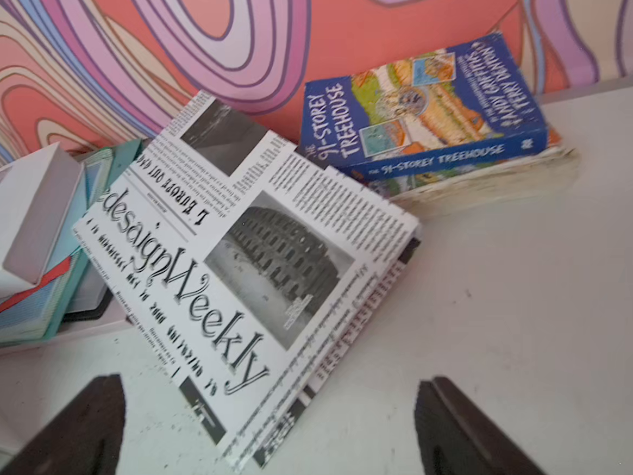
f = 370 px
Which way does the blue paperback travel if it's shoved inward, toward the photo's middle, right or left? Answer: Left
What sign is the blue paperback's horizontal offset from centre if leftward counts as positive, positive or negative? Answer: Negative
